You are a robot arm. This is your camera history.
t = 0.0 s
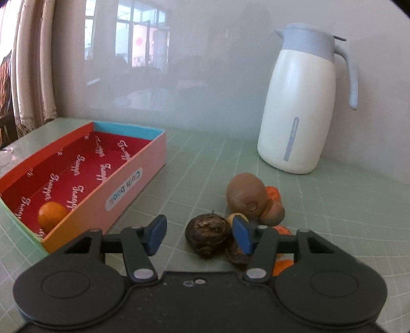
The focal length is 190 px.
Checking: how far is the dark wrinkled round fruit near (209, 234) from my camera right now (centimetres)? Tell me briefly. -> The depth is 16.8 cm.
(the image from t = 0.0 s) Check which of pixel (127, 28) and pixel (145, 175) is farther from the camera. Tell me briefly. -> Pixel (127, 28) is further away.
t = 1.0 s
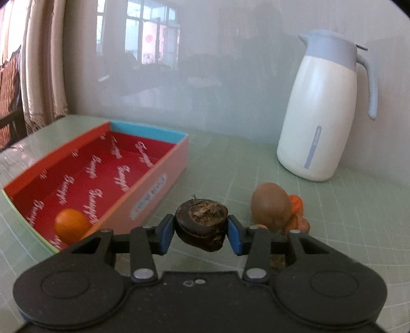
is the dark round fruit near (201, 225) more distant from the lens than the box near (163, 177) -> No
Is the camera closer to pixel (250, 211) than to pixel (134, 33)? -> Yes
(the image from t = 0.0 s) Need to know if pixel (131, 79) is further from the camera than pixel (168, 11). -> Yes
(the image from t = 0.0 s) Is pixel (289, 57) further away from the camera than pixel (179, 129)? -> No
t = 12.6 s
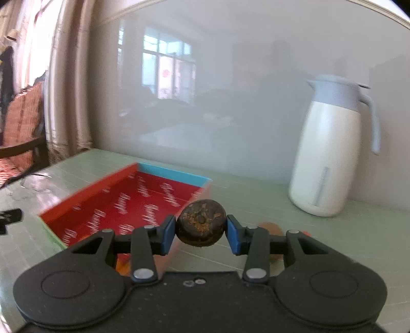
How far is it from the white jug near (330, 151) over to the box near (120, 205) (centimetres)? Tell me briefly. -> They're about 39.0 cm apart.
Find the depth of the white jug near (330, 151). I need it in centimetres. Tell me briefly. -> It's roughly 27.2 cm from the lens.
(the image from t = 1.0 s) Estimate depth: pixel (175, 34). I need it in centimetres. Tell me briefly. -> The depth is 36.8 cm.
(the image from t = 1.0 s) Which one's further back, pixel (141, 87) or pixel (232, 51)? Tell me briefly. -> Pixel (141, 87).
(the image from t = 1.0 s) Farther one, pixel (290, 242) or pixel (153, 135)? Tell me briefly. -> Pixel (153, 135) sits farther back.
